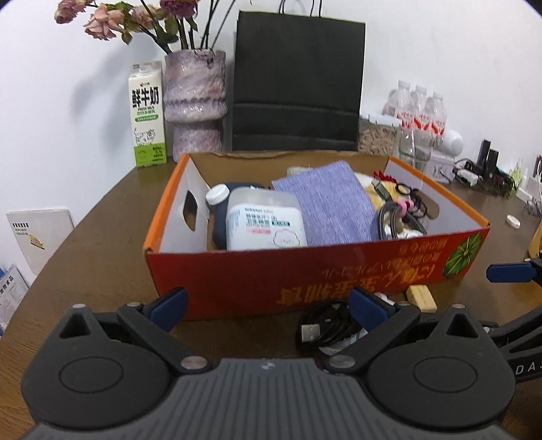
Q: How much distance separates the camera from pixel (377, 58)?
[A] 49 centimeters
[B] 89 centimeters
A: [A]
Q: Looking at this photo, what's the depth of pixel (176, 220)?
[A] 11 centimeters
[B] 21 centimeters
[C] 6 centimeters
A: [B]
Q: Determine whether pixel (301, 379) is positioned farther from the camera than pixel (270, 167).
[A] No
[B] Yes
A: [A]
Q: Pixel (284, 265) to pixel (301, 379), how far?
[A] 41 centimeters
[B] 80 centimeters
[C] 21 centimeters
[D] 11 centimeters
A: [D]
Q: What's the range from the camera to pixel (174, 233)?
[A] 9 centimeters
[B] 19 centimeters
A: [B]
